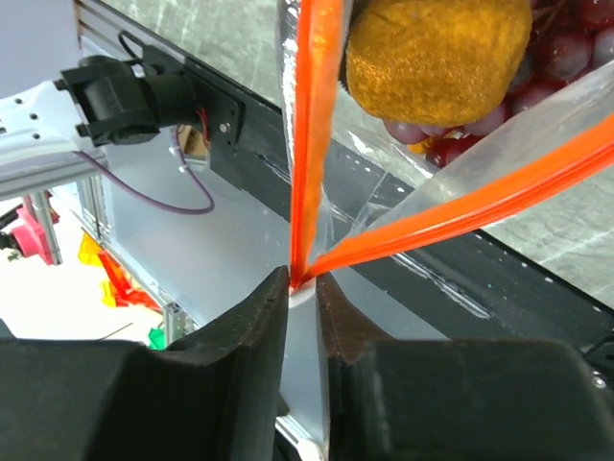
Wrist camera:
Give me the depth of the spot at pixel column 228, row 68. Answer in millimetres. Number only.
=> 436
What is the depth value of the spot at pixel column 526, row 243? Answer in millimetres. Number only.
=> 299
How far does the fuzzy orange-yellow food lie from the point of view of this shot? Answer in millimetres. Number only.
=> 151
